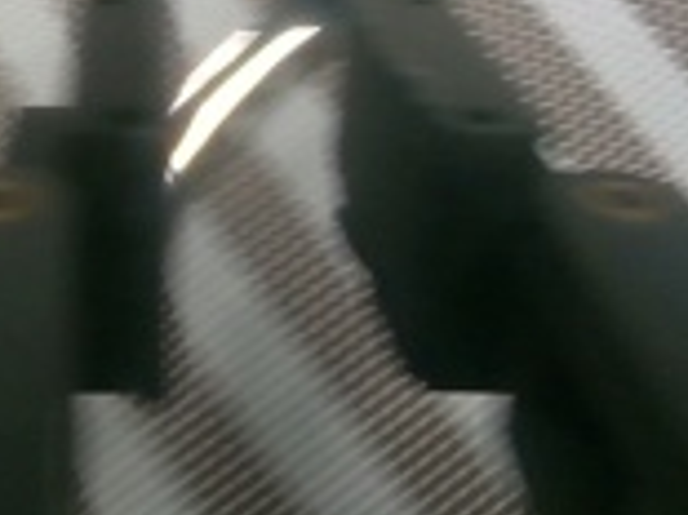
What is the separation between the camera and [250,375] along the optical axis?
12.8 cm

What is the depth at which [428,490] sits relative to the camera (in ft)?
0.428

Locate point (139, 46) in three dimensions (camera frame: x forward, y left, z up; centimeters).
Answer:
(9.3, 2.0, 2.1)

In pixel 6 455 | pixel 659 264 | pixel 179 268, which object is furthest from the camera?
pixel 179 268

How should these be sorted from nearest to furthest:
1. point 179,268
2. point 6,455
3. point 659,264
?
point 6,455 → point 659,264 → point 179,268

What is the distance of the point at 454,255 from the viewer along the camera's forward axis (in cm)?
8.4

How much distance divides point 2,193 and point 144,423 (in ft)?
0.181

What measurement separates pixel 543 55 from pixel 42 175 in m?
0.086

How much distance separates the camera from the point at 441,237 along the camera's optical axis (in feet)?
0.274

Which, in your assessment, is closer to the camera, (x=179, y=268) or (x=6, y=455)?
(x=6, y=455)

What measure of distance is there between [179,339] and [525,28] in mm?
67

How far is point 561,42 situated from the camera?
14.3 cm

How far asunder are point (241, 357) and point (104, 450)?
0.070 feet

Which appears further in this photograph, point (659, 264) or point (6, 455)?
point (659, 264)

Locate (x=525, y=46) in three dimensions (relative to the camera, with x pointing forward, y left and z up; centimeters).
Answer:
(14.2, -2.6, 3.0)

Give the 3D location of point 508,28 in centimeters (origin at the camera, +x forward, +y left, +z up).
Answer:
(14.2, -2.3, 3.3)

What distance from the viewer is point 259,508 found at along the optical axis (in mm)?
126

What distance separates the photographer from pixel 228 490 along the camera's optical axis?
12.5 centimetres

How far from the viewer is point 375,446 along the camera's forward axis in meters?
0.130

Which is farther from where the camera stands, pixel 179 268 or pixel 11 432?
pixel 179 268

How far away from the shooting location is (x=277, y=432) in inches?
5.02

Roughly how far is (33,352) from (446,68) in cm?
4.6

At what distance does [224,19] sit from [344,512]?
0.068m
